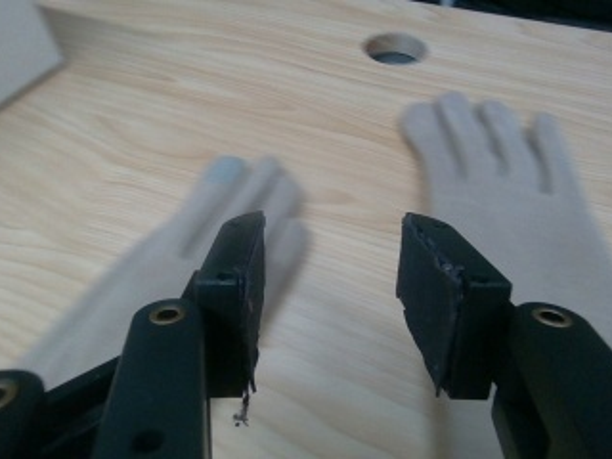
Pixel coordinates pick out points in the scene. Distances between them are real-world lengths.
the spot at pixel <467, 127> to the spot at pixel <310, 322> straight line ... 6 in
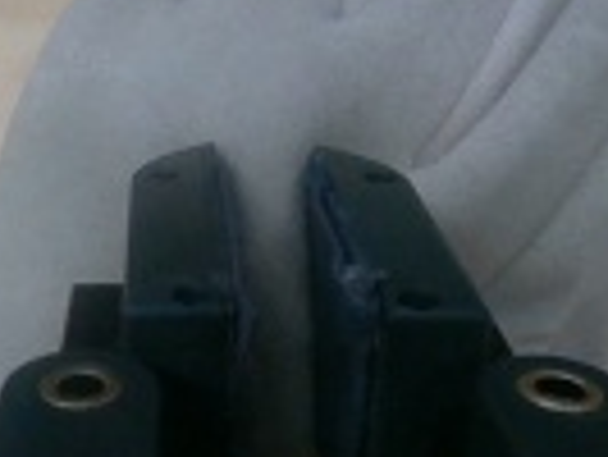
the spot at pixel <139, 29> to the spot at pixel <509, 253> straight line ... 2 in
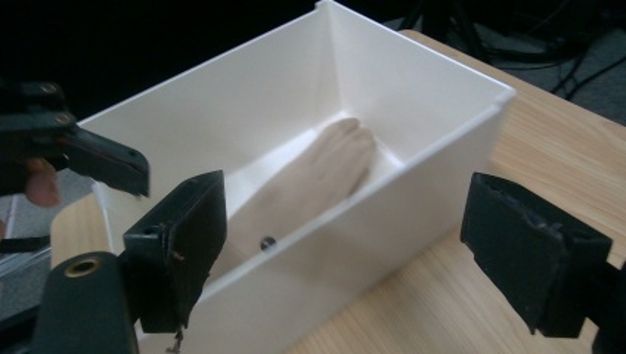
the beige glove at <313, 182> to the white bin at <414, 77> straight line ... 5 in
